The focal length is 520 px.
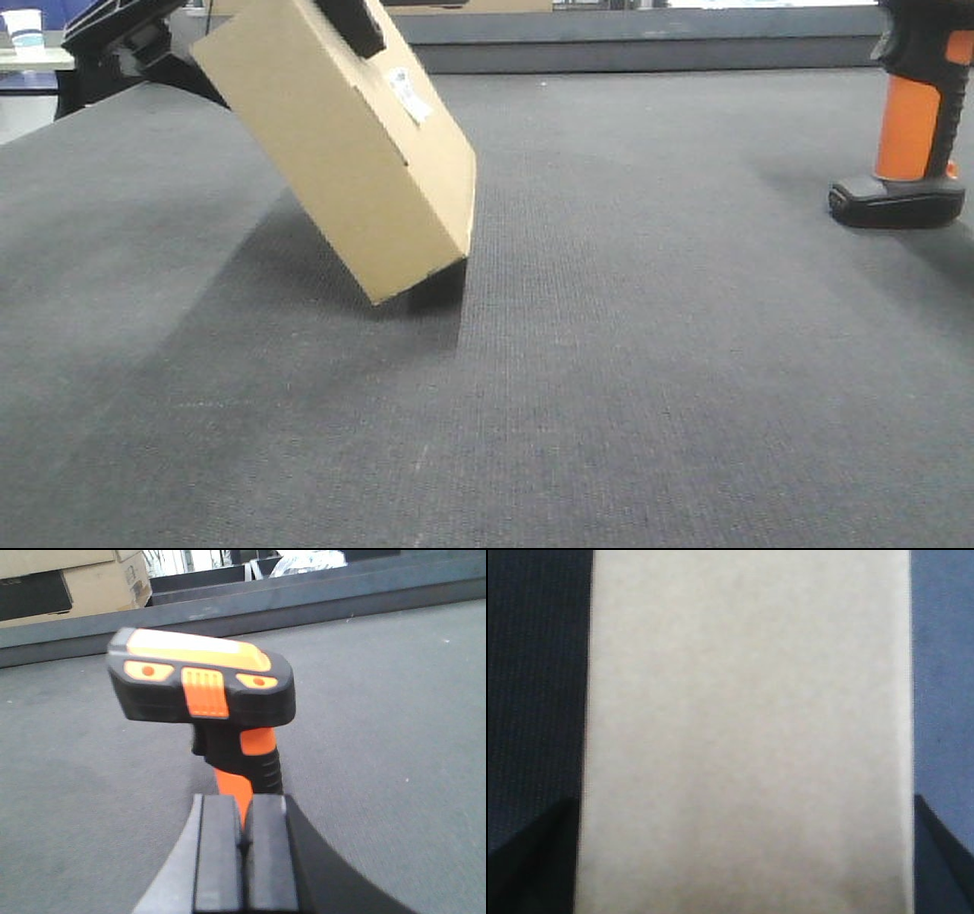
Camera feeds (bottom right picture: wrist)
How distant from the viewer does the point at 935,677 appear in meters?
0.322

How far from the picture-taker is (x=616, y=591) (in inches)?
3.36

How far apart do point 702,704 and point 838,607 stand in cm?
2.7

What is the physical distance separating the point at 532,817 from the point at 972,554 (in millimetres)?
314

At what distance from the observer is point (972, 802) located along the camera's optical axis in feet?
1.085

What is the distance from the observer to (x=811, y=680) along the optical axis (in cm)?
8.2

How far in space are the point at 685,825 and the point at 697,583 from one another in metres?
0.039

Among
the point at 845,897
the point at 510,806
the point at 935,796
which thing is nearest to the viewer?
the point at 845,897

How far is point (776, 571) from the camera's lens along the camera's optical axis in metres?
0.084

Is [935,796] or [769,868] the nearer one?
[769,868]

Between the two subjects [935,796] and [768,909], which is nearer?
[768,909]

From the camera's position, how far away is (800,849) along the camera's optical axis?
79 millimetres

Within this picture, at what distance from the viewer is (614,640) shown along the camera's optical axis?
3.33 inches

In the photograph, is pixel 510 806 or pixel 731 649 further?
pixel 510 806

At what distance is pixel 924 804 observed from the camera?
0.323 feet

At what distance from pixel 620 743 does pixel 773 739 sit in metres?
0.024

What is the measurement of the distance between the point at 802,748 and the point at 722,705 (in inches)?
0.56

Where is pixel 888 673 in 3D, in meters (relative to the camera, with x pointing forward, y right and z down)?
(0.082, 0.025, -0.009)

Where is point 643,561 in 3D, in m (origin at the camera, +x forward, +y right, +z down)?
(0.085, -0.015, -0.029)

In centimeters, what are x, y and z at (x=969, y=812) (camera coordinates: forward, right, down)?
(33.1, 14.8, 4.9)

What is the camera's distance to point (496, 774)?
176 mm

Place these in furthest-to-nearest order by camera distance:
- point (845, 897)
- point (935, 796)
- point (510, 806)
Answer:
point (935, 796) → point (510, 806) → point (845, 897)
